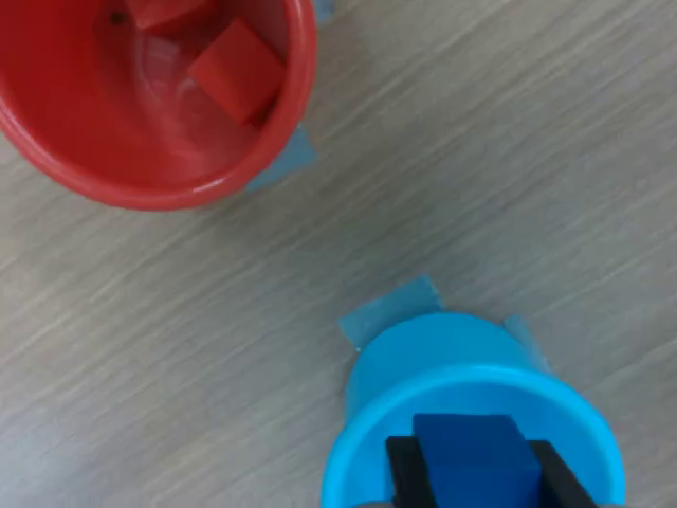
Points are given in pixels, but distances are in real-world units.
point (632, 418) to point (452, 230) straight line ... 11.9 cm
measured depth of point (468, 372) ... 19.9 cm
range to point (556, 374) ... 28.3 cm
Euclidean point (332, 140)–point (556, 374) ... 14.0 cm
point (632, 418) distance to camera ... 28.8 cm
